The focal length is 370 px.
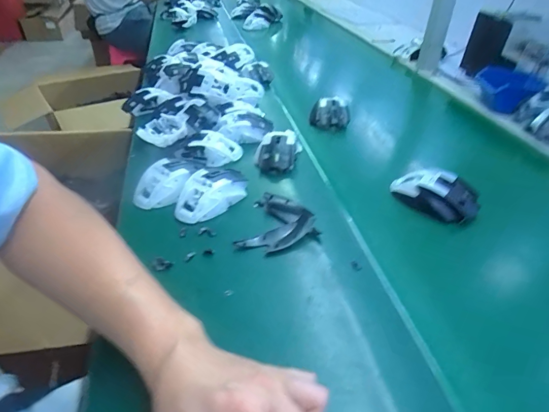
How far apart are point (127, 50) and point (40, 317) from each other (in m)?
1.884

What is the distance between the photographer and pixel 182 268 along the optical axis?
1.402ft

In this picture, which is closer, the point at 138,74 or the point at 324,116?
the point at 324,116

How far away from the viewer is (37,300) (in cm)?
56.3

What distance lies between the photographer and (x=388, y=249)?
1000mm

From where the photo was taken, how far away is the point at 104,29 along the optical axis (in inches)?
79.54

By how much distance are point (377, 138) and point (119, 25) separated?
5.372 ft

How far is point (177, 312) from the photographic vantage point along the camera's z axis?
0.318m

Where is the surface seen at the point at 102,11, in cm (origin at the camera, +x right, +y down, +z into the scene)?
(-92.1, -104.1, 195.9)

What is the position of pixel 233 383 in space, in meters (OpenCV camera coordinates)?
(-0.029, 0.124, 0.256)

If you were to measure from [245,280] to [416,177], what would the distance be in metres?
0.293

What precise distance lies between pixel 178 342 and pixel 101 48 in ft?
7.709

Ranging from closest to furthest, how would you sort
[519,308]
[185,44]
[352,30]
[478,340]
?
[519,308] → [478,340] → [185,44] → [352,30]

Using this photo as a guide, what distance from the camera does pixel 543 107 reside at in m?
0.686

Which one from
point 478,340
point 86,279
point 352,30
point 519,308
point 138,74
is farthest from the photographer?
point 138,74

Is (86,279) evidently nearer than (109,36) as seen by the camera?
Yes

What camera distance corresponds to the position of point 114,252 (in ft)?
1.103

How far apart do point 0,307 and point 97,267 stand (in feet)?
1.162

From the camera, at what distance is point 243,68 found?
907 mm

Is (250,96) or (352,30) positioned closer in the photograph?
(250,96)

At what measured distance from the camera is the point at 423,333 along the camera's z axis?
106.9 cm

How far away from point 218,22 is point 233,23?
2.45 inches

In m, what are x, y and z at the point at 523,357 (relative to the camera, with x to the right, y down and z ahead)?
(0.611, 0.373, 0.896)
